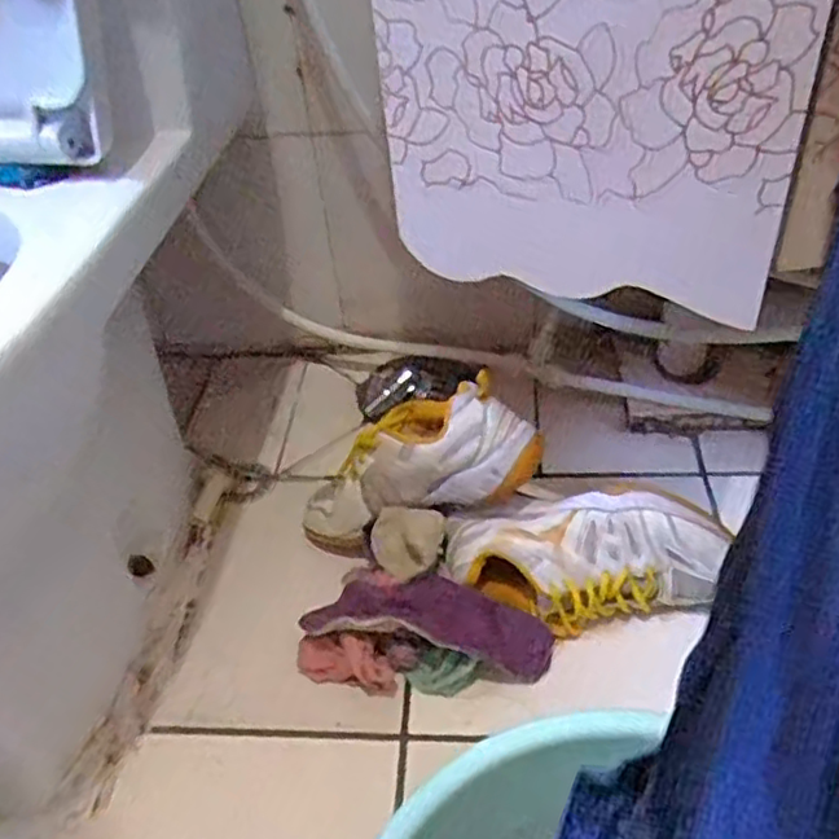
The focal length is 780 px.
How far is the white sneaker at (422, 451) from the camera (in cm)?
76.7
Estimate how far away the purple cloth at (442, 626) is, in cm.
69.8
